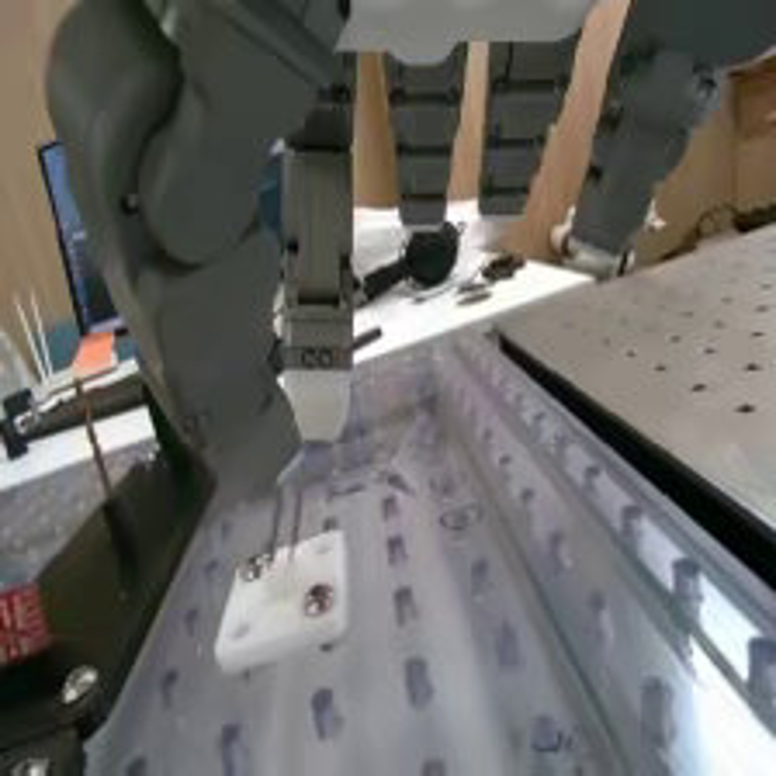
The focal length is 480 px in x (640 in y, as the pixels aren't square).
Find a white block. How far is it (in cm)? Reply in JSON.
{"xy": [289, 604], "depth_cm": 15.0}
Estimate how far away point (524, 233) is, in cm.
251.3
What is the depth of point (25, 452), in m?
0.753
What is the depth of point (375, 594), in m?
0.153
